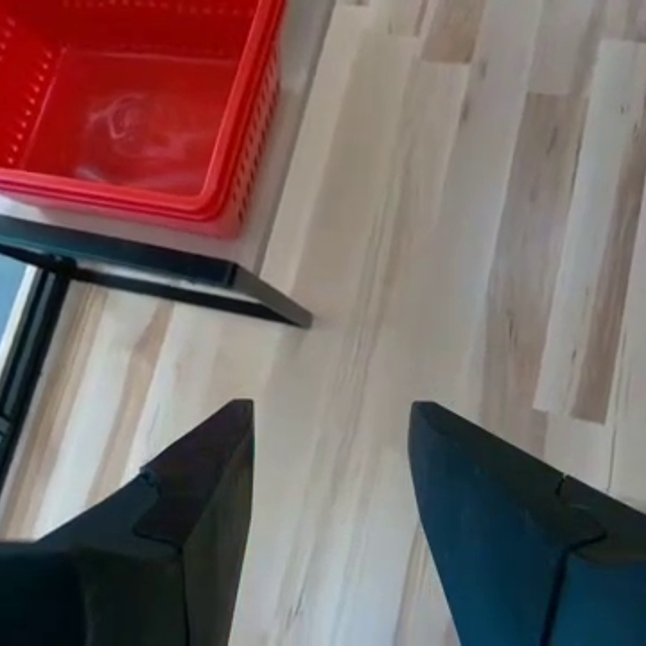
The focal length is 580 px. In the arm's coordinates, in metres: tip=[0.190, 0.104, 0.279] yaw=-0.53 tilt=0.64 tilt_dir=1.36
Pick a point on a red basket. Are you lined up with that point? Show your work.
Red basket: at (97, 108)
Going straight down, the gripper lands at: (407, 467)
Offset right in the image ≈ -0.153 m
Offset up in the image ≈ 0.190 m
Image right, in the arm's axes = (cos(yaw), sin(yaw)) = (cos(-0.53), sin(-0.53)) = (0.863, -0.506)
Image up, in the arm's axes = (-sin(yaw), cos(yaw)) = (0.506, 0.863)
Move = offset right · image right + offset up · image up = -0.153 · (0.863, -0.506) + 0.190 · (0.506, 0.863) = (-0.036, 0.241) m
New position = tip + move = (0.190, 0.104) + (-0.036, 0.241) = (0.154, 0.345) m
Length of the move = √((-0.036)² + 0.241²) = 0.244 m
Lined up (within 0.02 m)? 0.244 ≥ 0.02, so no
